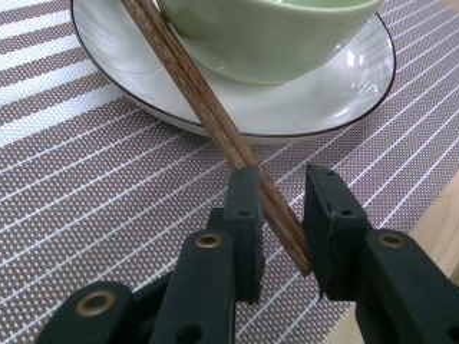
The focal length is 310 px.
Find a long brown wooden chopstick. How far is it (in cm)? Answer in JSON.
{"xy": [215, 119], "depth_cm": 12.3}
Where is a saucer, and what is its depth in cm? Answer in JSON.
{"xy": [291, 111], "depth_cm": 17.6}
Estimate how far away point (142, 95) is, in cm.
14.7
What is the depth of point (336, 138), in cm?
18.4
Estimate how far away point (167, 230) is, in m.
0.135
